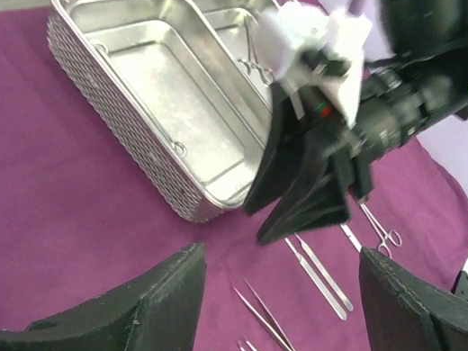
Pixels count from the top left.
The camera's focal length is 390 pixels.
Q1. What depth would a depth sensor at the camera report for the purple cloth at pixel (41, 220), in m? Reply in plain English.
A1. Roughly 0.313 m from the viewpoint.

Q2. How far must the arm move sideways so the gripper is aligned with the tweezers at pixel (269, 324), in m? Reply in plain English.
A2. For the tweezers at pixel (269, 324): 0.016 m left.

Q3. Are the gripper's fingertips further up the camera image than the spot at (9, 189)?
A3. No.

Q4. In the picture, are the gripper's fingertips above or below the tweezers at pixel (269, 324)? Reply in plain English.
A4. The gripper's fingertips appear above the tweezers at pixel (269, 324) in the picture.

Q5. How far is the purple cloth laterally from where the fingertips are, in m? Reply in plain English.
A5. My estimate is 0.196 m left.

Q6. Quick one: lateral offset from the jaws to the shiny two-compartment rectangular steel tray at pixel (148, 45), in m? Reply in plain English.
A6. From here, 0.157 m left.

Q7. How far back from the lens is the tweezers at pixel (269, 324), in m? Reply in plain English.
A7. It's roughly 0.403 m from the lens.

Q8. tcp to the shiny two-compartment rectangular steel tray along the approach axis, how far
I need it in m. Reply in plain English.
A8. Approximately 0.345 m.

